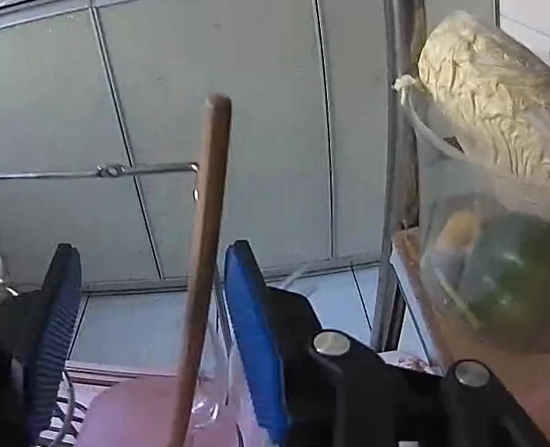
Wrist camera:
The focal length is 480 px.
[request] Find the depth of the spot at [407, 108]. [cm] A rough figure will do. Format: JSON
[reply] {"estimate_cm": 35}
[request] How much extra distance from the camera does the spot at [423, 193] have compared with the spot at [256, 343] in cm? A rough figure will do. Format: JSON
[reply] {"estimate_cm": 32}
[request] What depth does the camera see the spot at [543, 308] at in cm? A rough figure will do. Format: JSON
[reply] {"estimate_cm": 31}
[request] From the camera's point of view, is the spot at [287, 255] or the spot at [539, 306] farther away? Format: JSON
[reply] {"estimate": "spot at [287, 255]"}
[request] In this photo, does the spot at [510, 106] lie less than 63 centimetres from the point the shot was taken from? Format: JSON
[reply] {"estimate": true}
